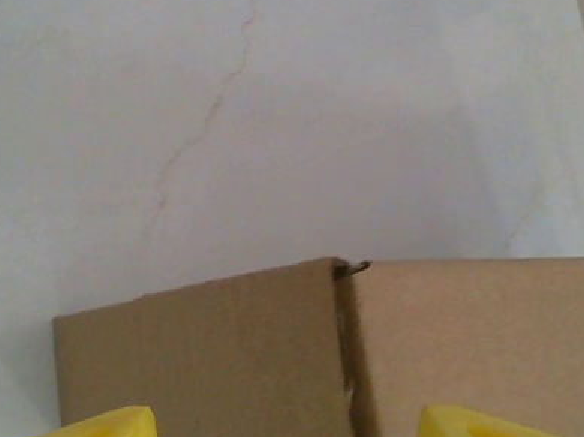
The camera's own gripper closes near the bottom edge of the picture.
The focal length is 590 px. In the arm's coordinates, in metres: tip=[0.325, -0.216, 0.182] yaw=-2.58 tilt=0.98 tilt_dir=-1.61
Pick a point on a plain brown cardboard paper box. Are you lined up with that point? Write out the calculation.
Plain brown cardboard paper box: pixel (288, 377)
Going straight down, the gripper lands at: (3, 420)
Offset right in the picture ≈ 0.027 m
Offset up in the picture ≈ 0.010 m
Picture right, in the arm's axes = (cos(yaw), sin(yaw)) = (cos(-2.58), sin(-2.58)) = (-0.846, -0.533)
Picture up, in the arm's axes = (-sin(yaw), cos(yaw)) = (0.533, -0.846)
Move = offset right × picture right + offset up × picture up = 0.027 × (-0.846, -0.533) + 0.010 × (0.533, -0.846) = (-0.018, -0.023) m
Target = tip + move = (0.325, -0.216) + (-0.018, -0.023) = (0.307, -0.239) m
Distance to move = √((-0.018)² + (-0.023)²) = 0.029 m
Lined up (within 0.02 m)? 0.029 ≥ 0.02, so no
